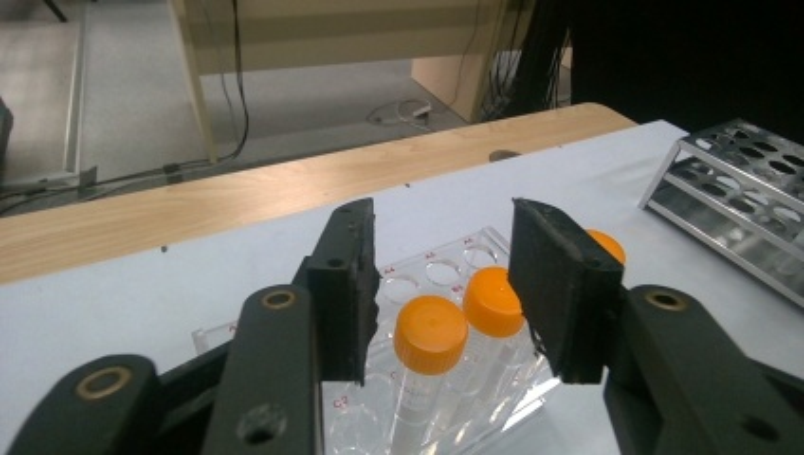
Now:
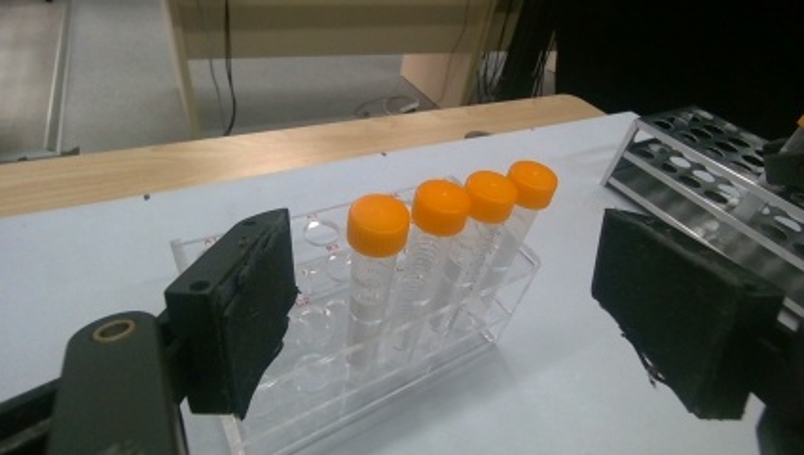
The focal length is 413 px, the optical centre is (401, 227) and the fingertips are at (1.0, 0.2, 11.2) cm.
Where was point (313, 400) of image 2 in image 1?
out of view
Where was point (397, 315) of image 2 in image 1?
[444, 406]
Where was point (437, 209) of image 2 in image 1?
[493, 309]
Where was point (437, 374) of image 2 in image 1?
[484, 446]
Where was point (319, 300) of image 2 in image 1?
[360, 389]
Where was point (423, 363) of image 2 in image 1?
[470, 433]
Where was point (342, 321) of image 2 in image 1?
[386, 414]
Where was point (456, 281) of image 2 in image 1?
[507, 363]
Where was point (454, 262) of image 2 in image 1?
[507, 346]
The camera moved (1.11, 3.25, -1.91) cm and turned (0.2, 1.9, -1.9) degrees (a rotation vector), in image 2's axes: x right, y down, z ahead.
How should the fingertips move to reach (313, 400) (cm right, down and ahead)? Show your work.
In image 1: out of view, so can't triangulate
Estimated depth ~ 19.1 cm
Right of the camera = (x - centre x) * depth / focal length = (313 - 401) * 19.1 / 413 = -4.1 cm
Down from the camera = (y - centre y) * depth / focal length = (400 - 227) * 19.1 / 413 = 8.0 cm
From the fingertips = (right, down, depth) - fingertips = (-4.1, 8.0, 19.1) - (1.0, 0.2, 11.2) = (-5.1, 7.8, 7.9) cm
Would closing now pinch that exact spot? no
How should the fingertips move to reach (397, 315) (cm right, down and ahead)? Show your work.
In image 1: (444, 406)
Lens distortion: small
Corrected for the turn = (444, 406) rotated by (-0.2, -1.9, 1.9) degrees = (424, 408)
Disparity in y = 408 - 315 = 93 px
Pixels from centre = 408 - 227 = 181 px
Depth = (focal length * move down - pixels from centre * move ahead) / disparity = (413 * 3.25 - 181 * (-1.91)) / 93 = (1342.25 - (-345.71)) / 93 = 1687.96 / 93 = 18.2 cm
Right of the camera = (x - centre x) * depth / focal length = (397 - 401) * 18.2 / 413 = -0.2 cm
Down from the camera = (y - centre y) * depth / focal length = (315 - 227) * 18.2 / 413 = 3.9 cm
From the fingertips = (right, down, depth) - fingertips = (-0.2, 3.9, 18.2) - (1.0, 0.2, 11.2) = (-1.2, 3.7, 7.0) cm
Would closing now pinch that exact spot? no
